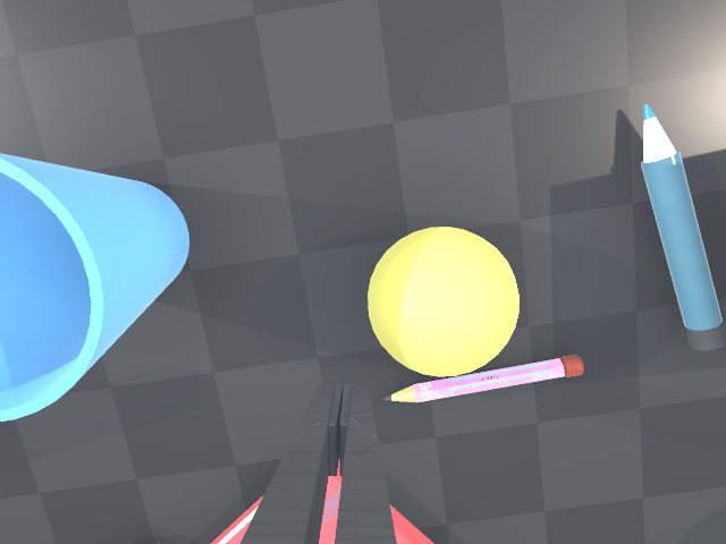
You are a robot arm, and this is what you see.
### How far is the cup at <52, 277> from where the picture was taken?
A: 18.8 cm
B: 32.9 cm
A

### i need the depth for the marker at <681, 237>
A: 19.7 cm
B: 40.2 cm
A

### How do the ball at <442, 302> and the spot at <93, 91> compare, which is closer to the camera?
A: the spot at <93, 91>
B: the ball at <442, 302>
B

